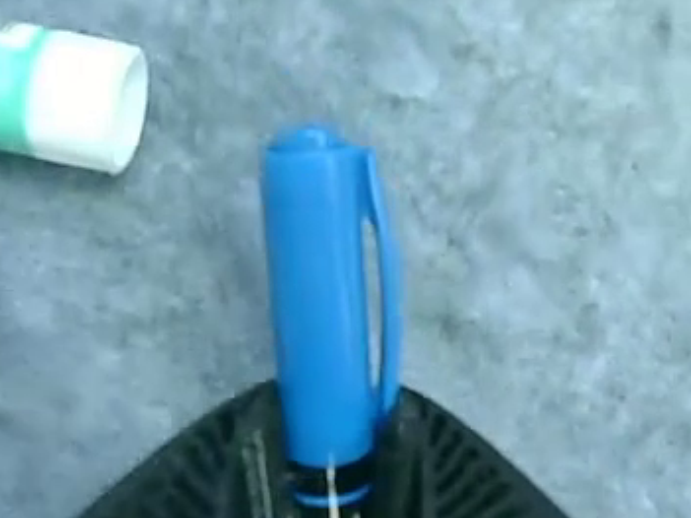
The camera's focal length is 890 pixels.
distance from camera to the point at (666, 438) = 16.4 centimetres
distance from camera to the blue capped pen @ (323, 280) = 11.5 centimetres
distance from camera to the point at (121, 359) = 16.4 centimetres
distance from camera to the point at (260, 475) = 11.5 centimetres
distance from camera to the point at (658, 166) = 15.7 centimetres
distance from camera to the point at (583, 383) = 16.3 centimetres
